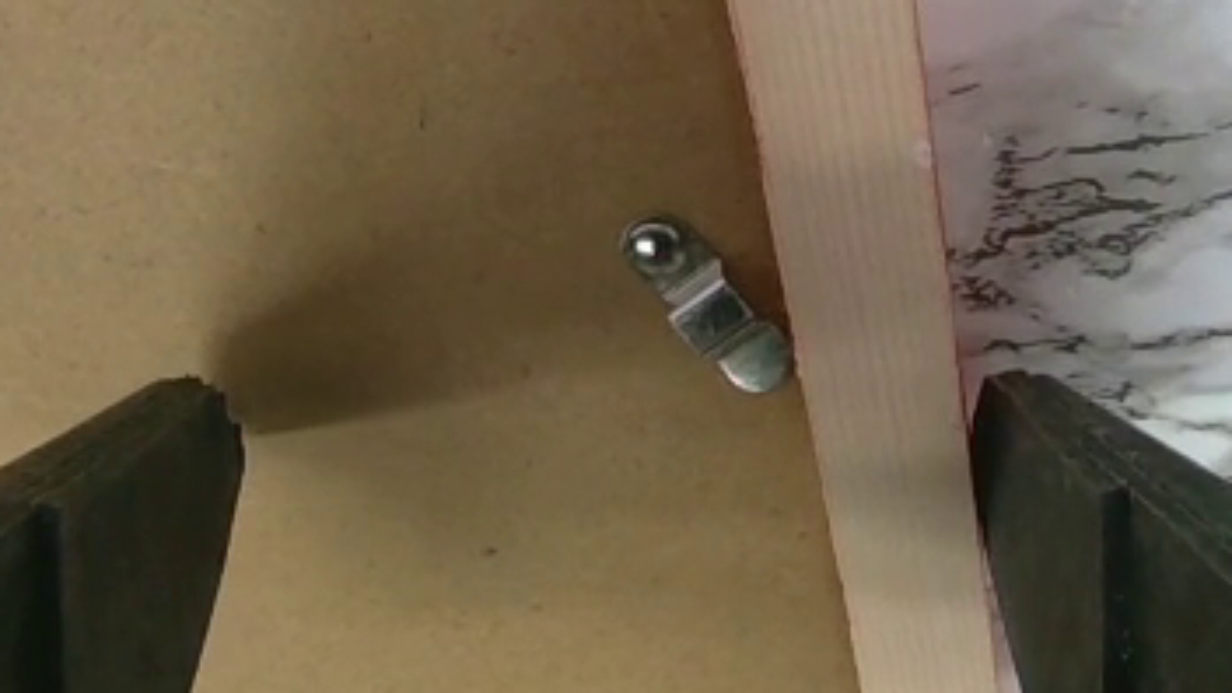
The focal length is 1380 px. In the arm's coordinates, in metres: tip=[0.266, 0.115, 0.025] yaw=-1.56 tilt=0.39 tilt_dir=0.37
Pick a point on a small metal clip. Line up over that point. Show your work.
Small metal clip: pixel (673, 260)
Where the gripper would land: (609, 384)
Gap right in the image ≈ 0.007 m
Gap up in the image ≈ 0.016 m
Image right, in the arm's axes = (cos(yaw), sin(yaw)) = (cos(-1.56), sin(-1.56)) = (0.011, -1.000)
Image up, in the arm's axes = (-sin(yaw), cos(yaw)) = (1.000, 0.011)
Move = gap right * image right + gap up * image up = 0.007 * (0.011, -1.000) + 0.016 * (1.000, 0.011) = (0.016, -0.007) m
Target = tip + move = (0.266, 0.115) + (0.016, -0.007) = (0.282, 0.108) m
Length of the move = sqrt(0.016^2 + (-0.007)^2) = 0.017 m
Lined up before the move (within 0.02 m)? 0.017 < 0.02, so yes
